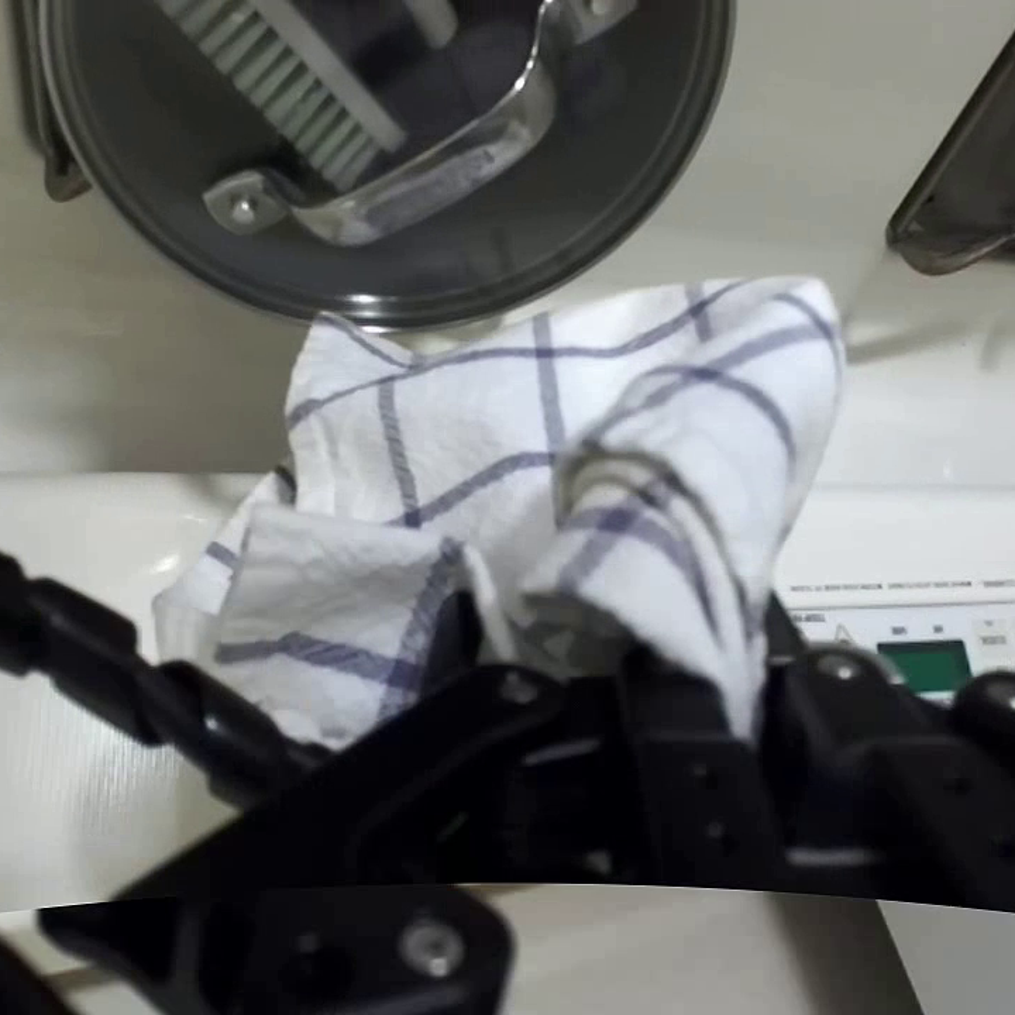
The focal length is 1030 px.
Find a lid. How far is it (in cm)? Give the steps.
Position in the image: (250, 150)
Endpoints: (81, 164), (684, 164)
Size in pixels = 684 - 81 = 603 px
Physical size ≈ 15.8 cm
Depth = focal length × physical size / size in pixels = 1030 × 15.8 / 603 = 27.0 cm
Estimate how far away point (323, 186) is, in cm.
31.5
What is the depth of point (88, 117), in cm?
25.7
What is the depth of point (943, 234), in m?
0.532
